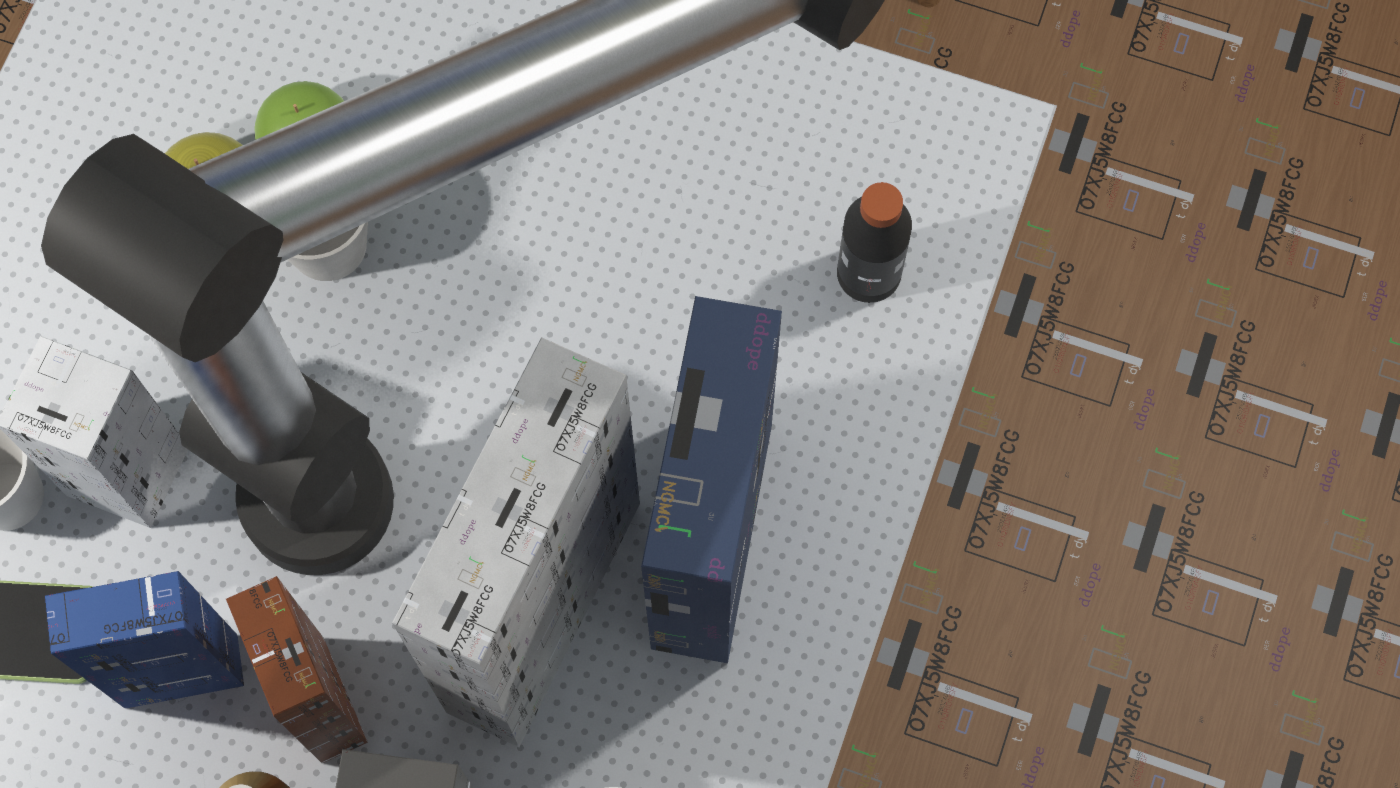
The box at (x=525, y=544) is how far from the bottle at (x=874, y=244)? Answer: 0.41 m
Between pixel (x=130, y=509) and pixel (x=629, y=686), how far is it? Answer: 0.38 m
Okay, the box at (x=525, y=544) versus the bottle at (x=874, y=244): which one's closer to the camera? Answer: the box
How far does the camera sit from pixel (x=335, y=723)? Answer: 1.54 m
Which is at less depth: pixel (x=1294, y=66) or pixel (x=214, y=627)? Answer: pixel (x=214, y=627)
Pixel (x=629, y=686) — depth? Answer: 1.65 m
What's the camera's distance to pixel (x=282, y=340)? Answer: 1.39 m
